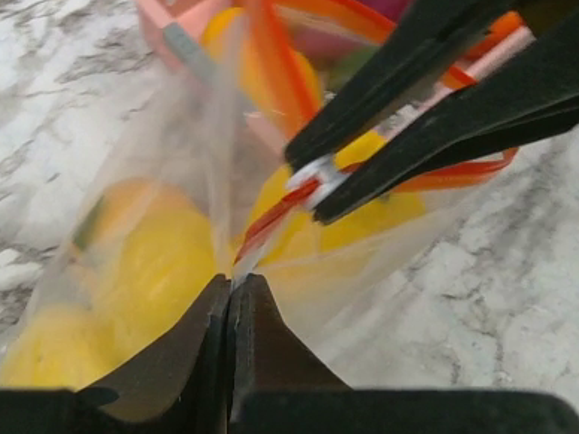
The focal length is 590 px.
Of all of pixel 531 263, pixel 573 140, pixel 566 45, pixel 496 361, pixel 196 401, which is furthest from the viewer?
pixel 573 140

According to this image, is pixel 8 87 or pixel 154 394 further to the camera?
pixel 8 87

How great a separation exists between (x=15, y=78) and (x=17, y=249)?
0.437 feet

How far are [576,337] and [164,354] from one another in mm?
387

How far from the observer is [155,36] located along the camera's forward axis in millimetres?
397

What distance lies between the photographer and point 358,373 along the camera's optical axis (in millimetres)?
377

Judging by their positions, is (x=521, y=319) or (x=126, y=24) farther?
(x=126, y=24)

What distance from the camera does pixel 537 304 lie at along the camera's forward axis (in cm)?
41.2

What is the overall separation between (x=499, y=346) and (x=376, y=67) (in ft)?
1.03

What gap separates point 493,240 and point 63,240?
29.8 centimetres

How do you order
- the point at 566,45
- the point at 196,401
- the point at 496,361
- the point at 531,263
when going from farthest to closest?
the point at 531,263
the point at 496,361
the point at 566,45
the point at 196,401

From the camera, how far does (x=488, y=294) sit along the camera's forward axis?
1.343 feet

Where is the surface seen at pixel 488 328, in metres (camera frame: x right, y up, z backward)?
(0.134, -0.075, -0.400)

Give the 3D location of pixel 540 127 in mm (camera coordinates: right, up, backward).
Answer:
(64, 23, -152)

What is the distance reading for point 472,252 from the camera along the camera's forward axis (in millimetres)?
419

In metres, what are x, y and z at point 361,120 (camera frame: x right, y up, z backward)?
(0.017, 0.023, -0.138)

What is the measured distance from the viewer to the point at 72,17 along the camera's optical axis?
1.459ft

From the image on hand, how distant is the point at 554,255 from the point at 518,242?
0.090 feet

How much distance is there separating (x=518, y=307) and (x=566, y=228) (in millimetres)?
76

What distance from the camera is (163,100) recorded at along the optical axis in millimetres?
420

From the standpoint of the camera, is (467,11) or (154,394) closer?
(154,394)

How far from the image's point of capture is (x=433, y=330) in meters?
0.39

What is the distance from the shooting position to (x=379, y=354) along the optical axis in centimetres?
38.3
